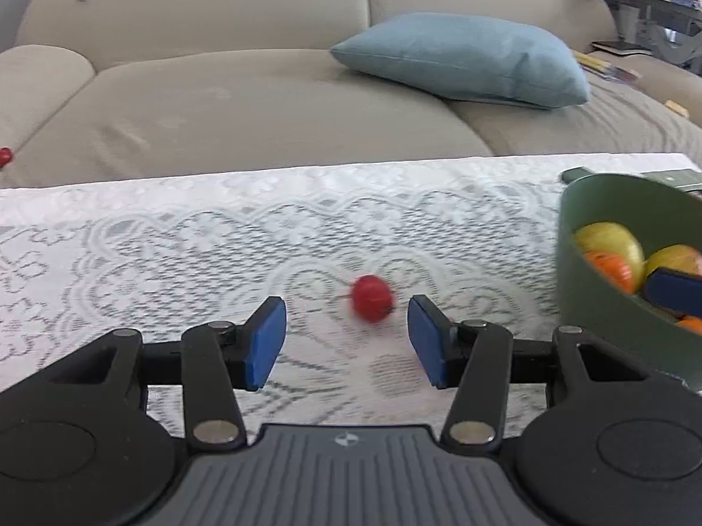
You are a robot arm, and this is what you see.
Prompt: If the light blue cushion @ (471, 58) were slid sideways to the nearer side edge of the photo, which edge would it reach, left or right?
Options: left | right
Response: right

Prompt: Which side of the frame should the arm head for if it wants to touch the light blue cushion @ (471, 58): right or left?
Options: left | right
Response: right

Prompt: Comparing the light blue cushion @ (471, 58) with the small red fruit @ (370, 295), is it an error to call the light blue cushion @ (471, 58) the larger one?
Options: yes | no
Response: no

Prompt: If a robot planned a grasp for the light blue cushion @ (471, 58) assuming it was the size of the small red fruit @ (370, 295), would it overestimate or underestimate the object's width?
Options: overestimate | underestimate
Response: underestimate

